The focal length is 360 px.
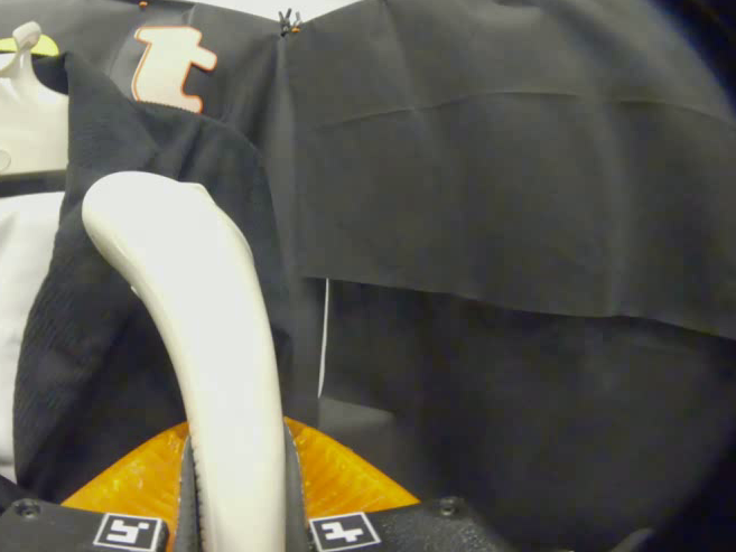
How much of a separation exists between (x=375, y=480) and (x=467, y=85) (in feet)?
2.043

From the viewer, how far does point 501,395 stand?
597mm

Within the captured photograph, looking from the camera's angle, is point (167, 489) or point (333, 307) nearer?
point (167, 489)

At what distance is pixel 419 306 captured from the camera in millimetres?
711

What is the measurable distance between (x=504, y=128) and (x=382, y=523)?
0.576m

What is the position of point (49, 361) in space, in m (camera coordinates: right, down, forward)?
(-0.146, 0.049, 0.117)

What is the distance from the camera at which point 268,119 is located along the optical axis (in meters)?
0.788

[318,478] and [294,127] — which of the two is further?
[294,127]

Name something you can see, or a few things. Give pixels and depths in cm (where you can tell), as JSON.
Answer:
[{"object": "dark jacket", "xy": [124, 342]}, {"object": "steamer", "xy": [202, 342], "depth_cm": 10.0}]

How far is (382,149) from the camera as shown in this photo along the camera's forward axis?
0.638 metres

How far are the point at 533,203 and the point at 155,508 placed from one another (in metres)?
0.554

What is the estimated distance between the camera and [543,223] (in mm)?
479

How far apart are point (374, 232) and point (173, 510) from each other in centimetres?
63.6

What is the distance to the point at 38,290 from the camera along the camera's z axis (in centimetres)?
12.7

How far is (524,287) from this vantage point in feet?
1.673

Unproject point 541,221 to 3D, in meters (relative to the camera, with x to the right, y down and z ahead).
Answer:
(0.265, -0.087, 0.480)

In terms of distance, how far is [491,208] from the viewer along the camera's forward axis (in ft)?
1.744

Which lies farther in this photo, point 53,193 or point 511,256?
point 511,256
